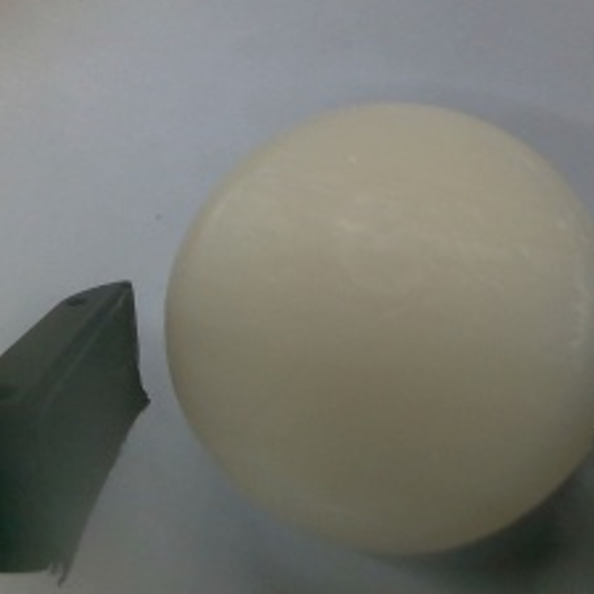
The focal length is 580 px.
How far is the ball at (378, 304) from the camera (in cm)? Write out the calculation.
Real size ≈ 5.6 cm
Edge pixels: (264, 145), (525, 510)
Apparent size = √((525 - 264)² + (510 - 145)²) = 449 px
Depth = focal length × real size / apparent size = 580 × 5.6 / 449 = 7.2 cm
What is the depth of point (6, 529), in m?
0.07
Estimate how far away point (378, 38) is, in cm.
12.5
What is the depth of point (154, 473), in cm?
11.9
